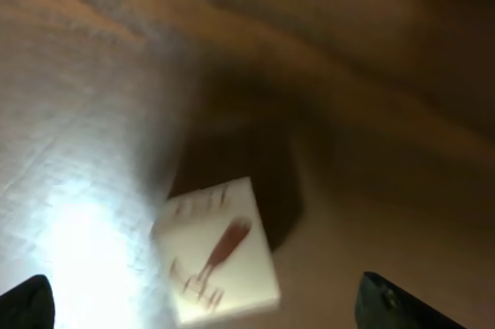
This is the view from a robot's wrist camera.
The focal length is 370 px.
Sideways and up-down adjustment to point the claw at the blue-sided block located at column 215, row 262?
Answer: 0.5 centimetres right / 0.6 centimetres up
